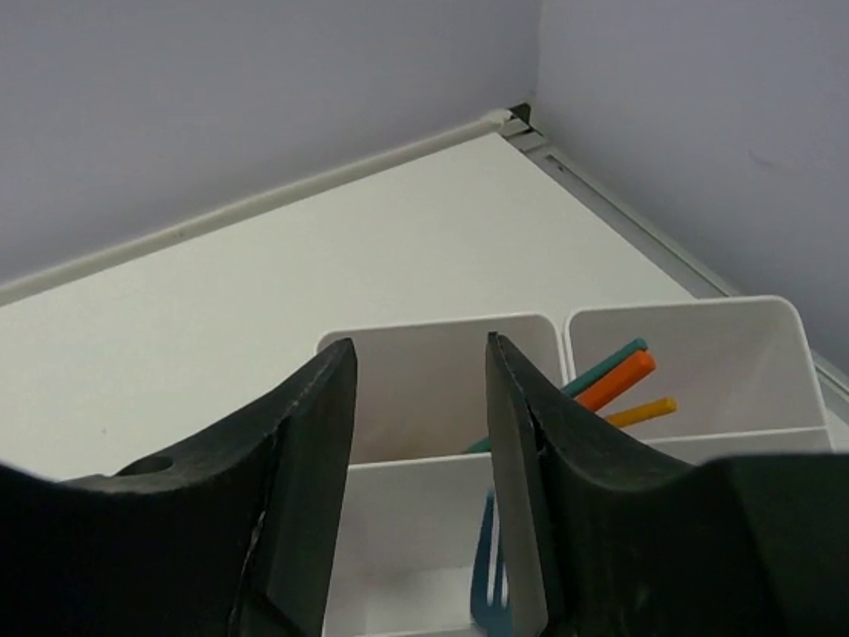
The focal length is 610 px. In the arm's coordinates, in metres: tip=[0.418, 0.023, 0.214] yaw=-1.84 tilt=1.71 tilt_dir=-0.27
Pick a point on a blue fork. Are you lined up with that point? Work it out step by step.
Blue fork: at (497, 605)
Going straight down, the gripper lands at: (454, 620)
Offset right in the image ≈ 0.019 m
Offset up in the image ≈ -0.009 m, ignoring height (the point only appears above the landing spot because of the viewpoint)
Image right, in the arm's axes = (cos(yaw), sin(yaw)) = (cos(-1.84), sin(-1.84)) = (-0.266, -0.964)
Image up, in the arm's axes = (-sin(yaw), cos(yaw)) = (0.964, -0.266)
Move = offset right * image right + offset up * image up = 0.019 * (-0.266, -0.964) + (-0.009) * (0.964, -0.266) = (-0.014, -0.016) m
New position = tip + move = (0.418, 0.023) + (-0.014, -0.016) = (0.404, 0.007) m
Distance to move = sqrt((-0.014)^2 + (-0.016)^2) = 0.021 m
Lined up (within 0.02 m)? 0.021 >= 0.02, so no
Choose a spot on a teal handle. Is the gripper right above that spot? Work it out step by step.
Teal handle: at (610, 362)
Going straight down, the gripper lands at: (454, 620)
Offset right in the image ≈ 0.059 m
Offset up in the image ≈ 0.032 m
Image right, in the arm's axes = (cos(yaw), sin(yaw)) = (cos(-1.84), sin(-1.84)) = (-0.266, -0.964)
Image up, in the arm's axes = (-sin(yaw), cos(yaw)) = (0.964, -0.266)
Move = offset right * image right + offset up * image up = 0.059 * (-0.266, -0.964) + 0.032 * (0.964, -0.266) = (0.015, -0.065) m
New position = tip + move = (0.418, 0.023) + (0.015, -0.065) = (0.433, -0.042) m
Distance to move = sqrt(0.015^2 + (-0.065)^2) = 0.067 m
Lined up (within 0.02 m)? 0.067 >= 0.02, so no
